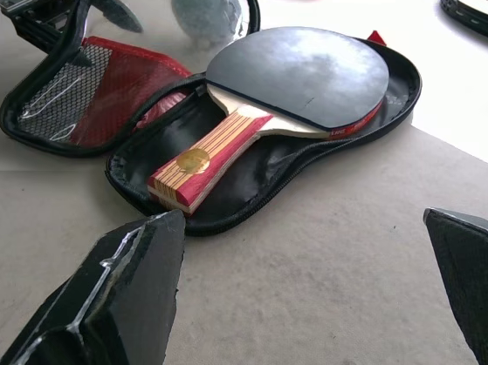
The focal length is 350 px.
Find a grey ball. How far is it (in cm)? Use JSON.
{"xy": [204, 1], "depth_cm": 34.1}
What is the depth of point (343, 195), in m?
0.200
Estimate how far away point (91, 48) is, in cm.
29.4
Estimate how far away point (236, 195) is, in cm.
20.4
